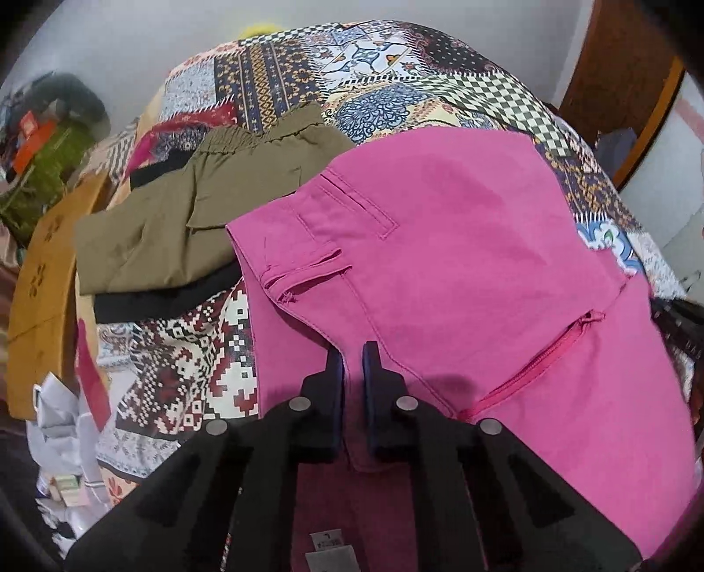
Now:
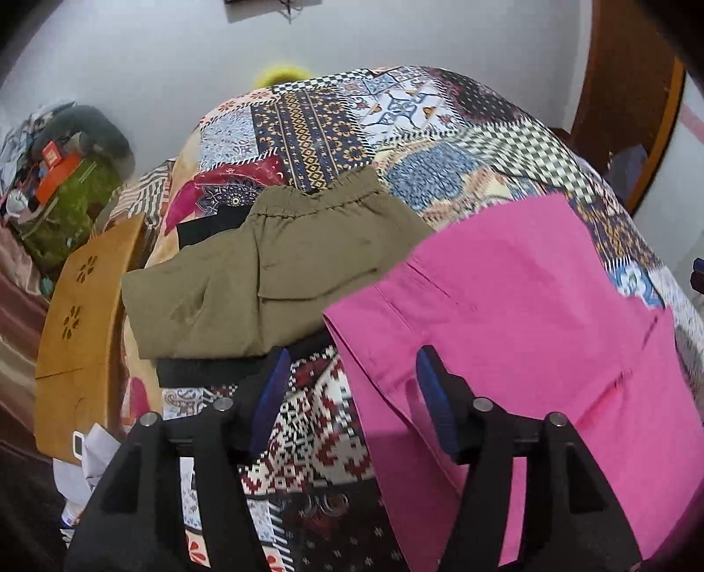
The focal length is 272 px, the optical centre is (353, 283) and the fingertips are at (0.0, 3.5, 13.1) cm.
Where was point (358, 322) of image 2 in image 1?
[258, 233]
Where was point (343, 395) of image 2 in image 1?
[239, 317]
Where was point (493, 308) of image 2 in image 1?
[419, 224]
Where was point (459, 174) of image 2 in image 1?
[405, 106]
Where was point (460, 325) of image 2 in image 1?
[377, 241]
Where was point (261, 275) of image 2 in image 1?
[194, 208]
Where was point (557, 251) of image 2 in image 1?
[508, 176]
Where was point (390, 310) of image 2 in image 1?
[296, 222]
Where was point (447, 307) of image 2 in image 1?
[363, 221]
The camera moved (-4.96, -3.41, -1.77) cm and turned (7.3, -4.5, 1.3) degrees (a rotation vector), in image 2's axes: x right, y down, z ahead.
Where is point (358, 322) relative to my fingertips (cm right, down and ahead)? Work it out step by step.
Match in image 1: (258, 233)
Lens distortion: small
Corrected for the turn = (258, 233) rotated by (-7.3, 4.5, -1.3) degrees = (282, 271)
Disparity in x = 282 - 358 = -76 px
Pixels from centre = 282 - 353 = -71 px
Depth = (focal length × move right - pixels from centre × move ahead) / disparity = (272 × (-4.96) - (-71) × (-1.77)) / (-76) = (-1349.12 - 125.67) / (-76) = -1474.79 / (-76) = 19.4 cm
Right of the camera = (x - centre x) × depth / focal length = (358 - 353) × 19.4 / 272 = 0.4 cm
Down from the camera = (y - centre y) × depth / focal length = (322 - 283) × 19.4 / 272 = 2.8 cm
Offset = (right, down, depth) - fingertips = (0.4, 2.8, 19.4) - (0.0, 3.5, 13.1) = (0.4, -0.7, 6.3) cm
Between the fingers? no
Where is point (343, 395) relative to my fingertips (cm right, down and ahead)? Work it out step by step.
Match in image 1: (239, 317)
Lens distortion: too large to triangulate
Estimated depth ≈ 17.3 cm
Right of the camera ≈ -0.7 cm
Down from the camera ≈ 7.6 cm
Offset = (right, down, depth) - fingertips = (-0.7, 7.6, 17.3) - (0.0, 3.5, 13.1) = (-0.7, 4.1, 4.2) cm
Between the fingers? no
